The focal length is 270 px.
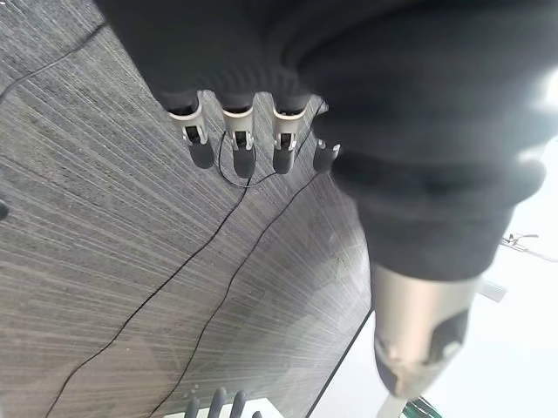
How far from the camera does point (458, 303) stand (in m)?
0.062

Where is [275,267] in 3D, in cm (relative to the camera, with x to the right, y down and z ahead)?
(-5.1, 21.8, 137.3)

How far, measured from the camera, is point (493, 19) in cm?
3.7

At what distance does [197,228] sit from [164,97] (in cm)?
85.3

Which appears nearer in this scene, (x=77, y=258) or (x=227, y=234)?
(x=77, y=258)

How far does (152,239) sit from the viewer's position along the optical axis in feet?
2.659

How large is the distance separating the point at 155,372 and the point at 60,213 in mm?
729

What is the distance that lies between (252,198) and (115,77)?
0.555 m

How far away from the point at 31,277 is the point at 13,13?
20.80 inches

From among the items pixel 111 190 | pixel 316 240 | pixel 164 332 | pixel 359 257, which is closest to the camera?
pixel 111 190

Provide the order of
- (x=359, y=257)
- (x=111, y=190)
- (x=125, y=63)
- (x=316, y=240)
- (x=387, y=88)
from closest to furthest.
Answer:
(x=387, y=88) < (x=125, y=63) < (x=111, y=190) < (x=316, y=240) < (x=359, y=257)

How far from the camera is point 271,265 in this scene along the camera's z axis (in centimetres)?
133.3

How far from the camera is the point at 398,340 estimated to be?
0.234 feet

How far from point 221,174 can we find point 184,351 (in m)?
0.750

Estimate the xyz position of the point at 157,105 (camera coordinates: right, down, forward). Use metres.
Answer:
(-0.312, -0.292, 0.671)

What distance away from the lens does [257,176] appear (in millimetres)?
1017

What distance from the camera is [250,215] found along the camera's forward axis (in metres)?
1.079

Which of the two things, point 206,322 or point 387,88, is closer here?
point 387,88

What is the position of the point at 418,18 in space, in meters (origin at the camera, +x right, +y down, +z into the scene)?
(0.021, -0.032, 0.043)

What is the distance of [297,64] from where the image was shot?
0.061 meters

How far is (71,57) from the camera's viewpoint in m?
0.525

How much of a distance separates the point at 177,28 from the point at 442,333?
0.095 meters

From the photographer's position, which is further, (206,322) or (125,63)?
(206,322)
